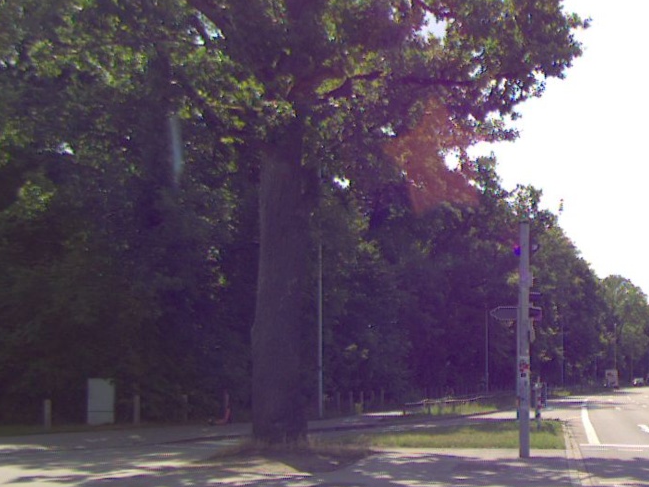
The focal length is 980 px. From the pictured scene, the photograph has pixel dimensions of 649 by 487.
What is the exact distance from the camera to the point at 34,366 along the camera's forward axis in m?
32.1

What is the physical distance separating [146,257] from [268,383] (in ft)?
40.7

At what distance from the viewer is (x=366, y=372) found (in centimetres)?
4847

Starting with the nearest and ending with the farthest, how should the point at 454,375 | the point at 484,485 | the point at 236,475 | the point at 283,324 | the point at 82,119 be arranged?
1. the point at 484,485
2. the point at 236,475
3. the point at 283,324
4. the point at 82,119
5. the point at 454,375

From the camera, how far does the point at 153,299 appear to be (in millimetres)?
31069

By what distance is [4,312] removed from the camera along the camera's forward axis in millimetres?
33352

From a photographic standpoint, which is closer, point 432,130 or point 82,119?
point 432,130

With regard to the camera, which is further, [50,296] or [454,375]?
[454,375]

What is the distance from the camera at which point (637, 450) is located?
683 inches

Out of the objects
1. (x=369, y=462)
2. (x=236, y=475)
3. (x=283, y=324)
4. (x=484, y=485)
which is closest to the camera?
(x=484, y=485)

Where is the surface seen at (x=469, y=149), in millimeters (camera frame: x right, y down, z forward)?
(10431, -6554, 71354)

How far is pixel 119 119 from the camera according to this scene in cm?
3265

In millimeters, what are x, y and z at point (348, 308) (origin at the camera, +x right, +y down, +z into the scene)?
(1283, 3113, 50168)

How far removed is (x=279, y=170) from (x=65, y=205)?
1519 centimetres

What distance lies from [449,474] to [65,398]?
21.8 metres

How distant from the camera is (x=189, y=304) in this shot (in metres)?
34.3

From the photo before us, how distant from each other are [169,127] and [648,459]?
19153mm

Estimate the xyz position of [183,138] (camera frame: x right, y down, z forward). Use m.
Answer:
(-4.04, -2.97, 32.09)

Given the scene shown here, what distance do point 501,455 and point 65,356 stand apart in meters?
19.3

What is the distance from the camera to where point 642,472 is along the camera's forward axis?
13.6m

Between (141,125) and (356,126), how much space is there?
16605 mm

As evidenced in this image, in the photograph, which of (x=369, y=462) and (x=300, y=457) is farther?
(x=300, y=457)

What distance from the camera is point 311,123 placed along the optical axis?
20190mm
